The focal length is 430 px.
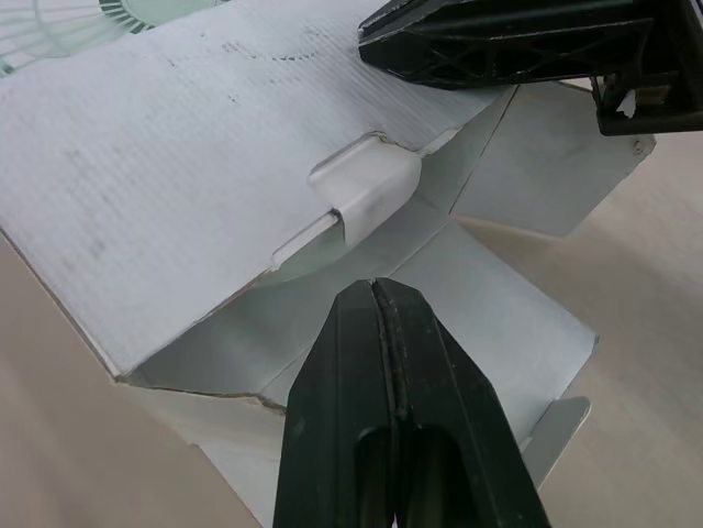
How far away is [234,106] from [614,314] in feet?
0.60

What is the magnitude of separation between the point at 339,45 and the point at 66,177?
0.288 ft

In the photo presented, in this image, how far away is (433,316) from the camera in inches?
3.02

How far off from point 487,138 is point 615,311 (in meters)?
0.10

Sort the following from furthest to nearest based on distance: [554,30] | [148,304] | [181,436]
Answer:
[181,436] → [554,30] → [148,304]

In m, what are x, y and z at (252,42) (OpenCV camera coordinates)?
(-0.031, -0.067, 0.131)

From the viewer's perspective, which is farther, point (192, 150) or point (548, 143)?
point (548, 143)

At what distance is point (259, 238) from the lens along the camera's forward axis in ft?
0.31

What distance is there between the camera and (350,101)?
12.5 centimetres

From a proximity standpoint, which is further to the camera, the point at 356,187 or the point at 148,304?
the point at 356,187

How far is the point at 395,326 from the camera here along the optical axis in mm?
72

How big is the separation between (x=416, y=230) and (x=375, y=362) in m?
0.14

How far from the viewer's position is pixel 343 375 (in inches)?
2.46

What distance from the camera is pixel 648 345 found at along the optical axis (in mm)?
192

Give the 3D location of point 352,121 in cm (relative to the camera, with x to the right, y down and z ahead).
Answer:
(0.0, -4.0, 12.1)

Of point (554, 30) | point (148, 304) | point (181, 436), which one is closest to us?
point (148, 304)

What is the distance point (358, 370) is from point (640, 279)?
0.657 feet

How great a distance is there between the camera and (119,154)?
0.10 m

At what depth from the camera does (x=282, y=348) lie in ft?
0.55

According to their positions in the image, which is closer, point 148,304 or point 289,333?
point 148,304

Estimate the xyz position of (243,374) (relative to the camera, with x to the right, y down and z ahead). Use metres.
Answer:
(-0.041, 0.041, 0.162)

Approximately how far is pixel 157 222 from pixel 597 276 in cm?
19.5

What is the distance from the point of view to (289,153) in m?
0.11
